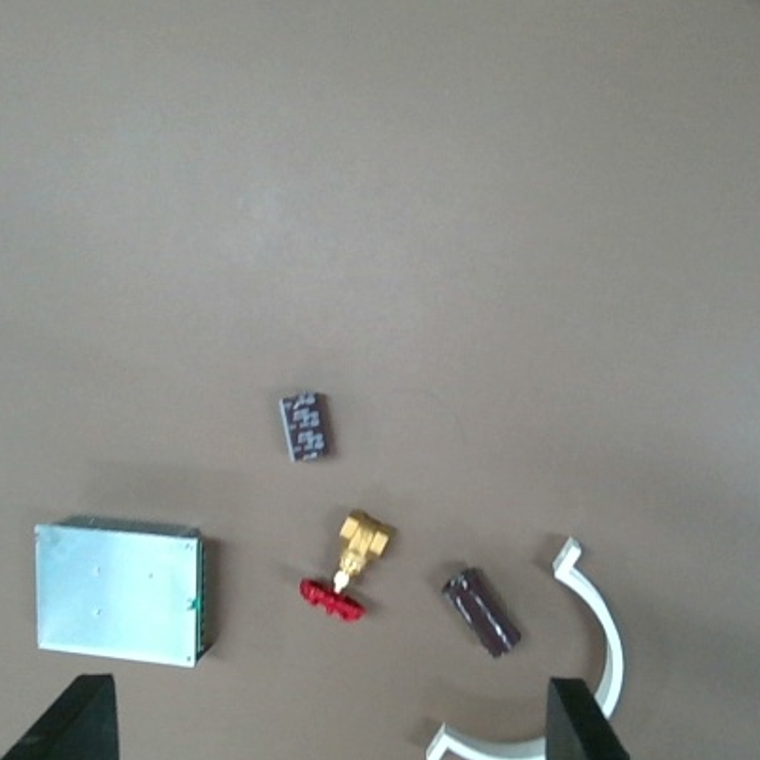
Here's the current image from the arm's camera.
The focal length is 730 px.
Query: Cropping away the half of the image with the part of the silver-grey box at 121,591, which half would be kept, left or right? Answer in JSON.
Result: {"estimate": "right"}
Query: After turning the printed photo 360 degrees, which side of the dark brown block at 481,611 is the grey patterned chip at 308,427 on, right or left? Answer in JSON.
Result: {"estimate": "left"}
Query: Want the silver-grey box at 121,591 farther from the image centre? Push it from which side, left or right? Answer in JSON.
Result: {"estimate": "right"}
Query: Would a gripper moving from the grey patterned chip at 308,427 to the dark brown block at 481,611 need to go rightward in the frame? Answer in JSON.
Result: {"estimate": "yes"}
Query: If fog creeps into the image from the top edge, which of the brass valve or the grey patterned chip at 308,427 is swallowed first? Answer in JSON.
Result: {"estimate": "the grey patterned chip"}
